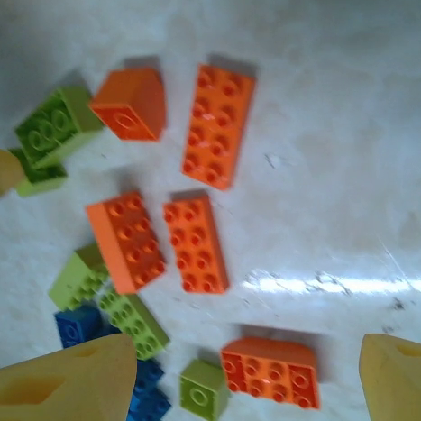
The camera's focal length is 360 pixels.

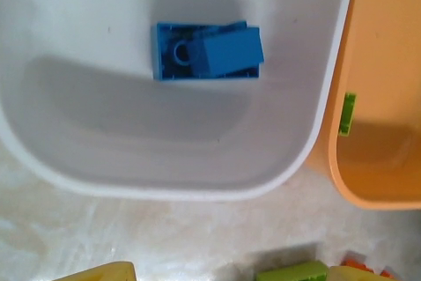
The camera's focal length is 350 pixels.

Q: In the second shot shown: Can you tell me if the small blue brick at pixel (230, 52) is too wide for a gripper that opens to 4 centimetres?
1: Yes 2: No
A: 2: No
